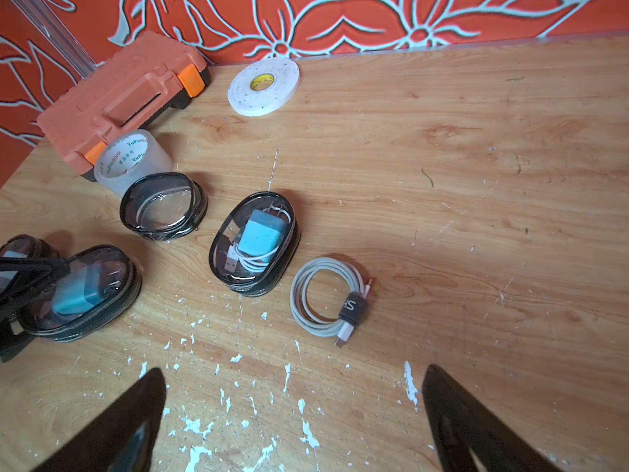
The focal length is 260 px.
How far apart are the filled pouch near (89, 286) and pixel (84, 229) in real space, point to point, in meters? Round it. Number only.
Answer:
0.15
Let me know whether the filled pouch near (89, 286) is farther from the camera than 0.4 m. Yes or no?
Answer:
no
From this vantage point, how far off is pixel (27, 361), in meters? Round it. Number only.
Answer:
0.29
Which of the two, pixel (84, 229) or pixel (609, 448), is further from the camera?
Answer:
pixel (84, 229)
